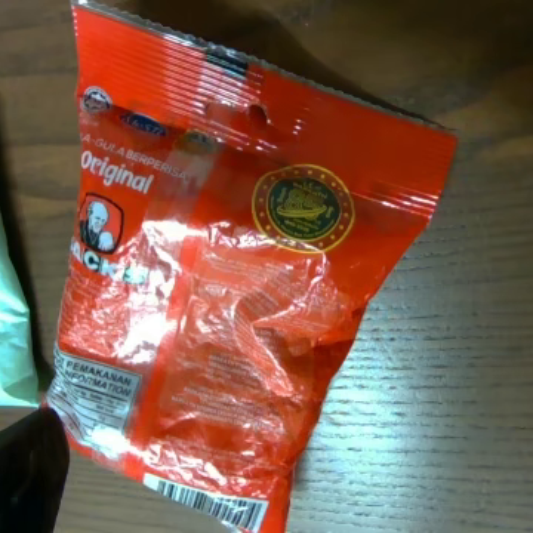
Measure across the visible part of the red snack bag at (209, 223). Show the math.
True span ≈ 13.9 cm
Edges: (117, 468), (270, 65)
Apparent span = √((270 - 117)² + (468 - 65)²) = 431 px
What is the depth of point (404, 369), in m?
0.168
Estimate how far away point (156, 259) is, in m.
0.140
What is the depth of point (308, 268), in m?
0.136
